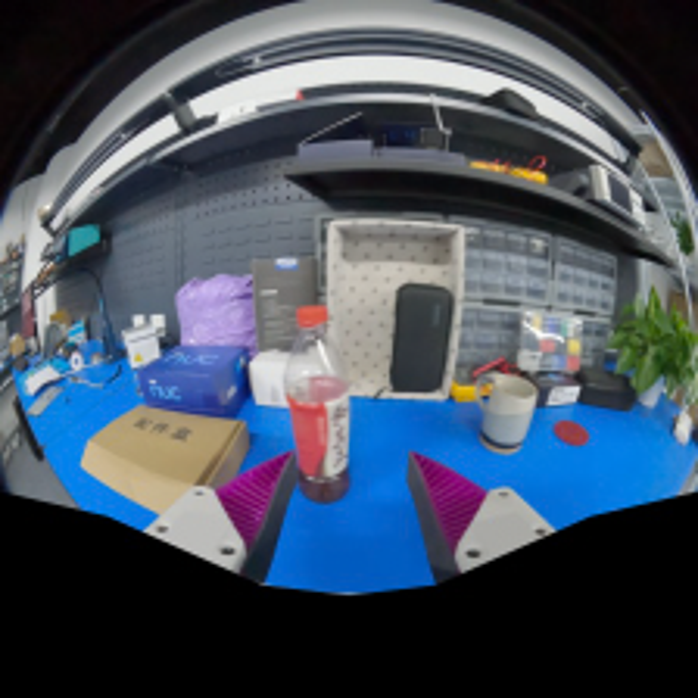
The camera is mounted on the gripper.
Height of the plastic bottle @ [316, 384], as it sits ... 23 centimeters
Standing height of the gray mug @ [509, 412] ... 10 centimeters
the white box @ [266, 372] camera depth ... 51 centimeters
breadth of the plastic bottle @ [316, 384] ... 5 centimeters
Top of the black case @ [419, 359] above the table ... 22 centimeters
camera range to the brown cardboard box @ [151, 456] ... 25 centimeters
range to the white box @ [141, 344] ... 69 centimeters
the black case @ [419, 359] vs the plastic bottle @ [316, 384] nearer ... The plastic bottle
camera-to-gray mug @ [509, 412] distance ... 34 centimeters
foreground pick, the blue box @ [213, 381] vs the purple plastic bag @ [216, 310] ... The blue box
